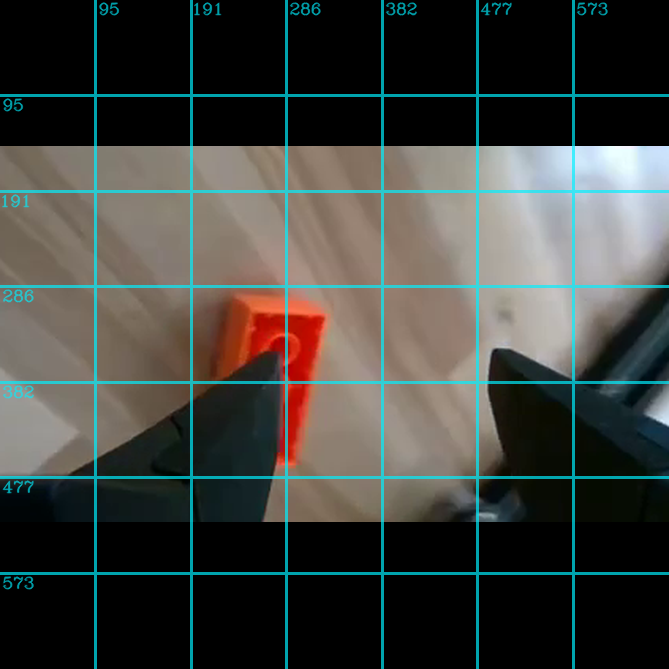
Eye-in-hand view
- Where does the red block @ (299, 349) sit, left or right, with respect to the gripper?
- Left
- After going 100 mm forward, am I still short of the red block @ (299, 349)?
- Nope
